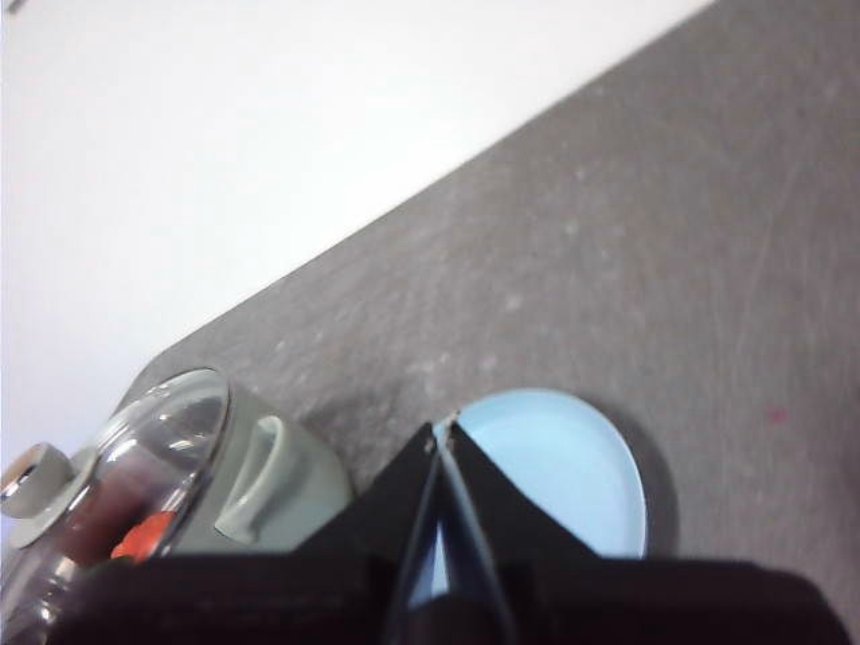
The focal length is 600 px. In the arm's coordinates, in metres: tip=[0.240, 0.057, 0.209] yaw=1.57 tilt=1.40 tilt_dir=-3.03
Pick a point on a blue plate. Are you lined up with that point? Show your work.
Blue plate: at (562, 453)
Where the gripper would land if lowered straight down: below the picture
Error right in the picture ≈ -0.033 m
Error up in the picture ≈ 0.167 m
Picture right, in the arm's axes = (cos(yaw), sin(yaw)) = (cos(1.57), sin(1.57)) = (0.001, 1.000)
Picture up, in the arm's axes = (-sin(yaw), cos(yaw)) = (-1.000, 0.001)
Move = error right × picture right + error up × picture up = -0.033 × (0.001, 1.000) + 0.167 × (-1.000, 0.001) = (-0.167, -0.033) m
New position = tip + move = (0.240, 0.057) + (-0.167, -0.033) = (0.073, 0.024) m
Length of the move = √((-0.167)² + (-0.033)²) = 0.170 m
Lined up (within 0.02 m)? 0.170 ≥ 0.02, so no
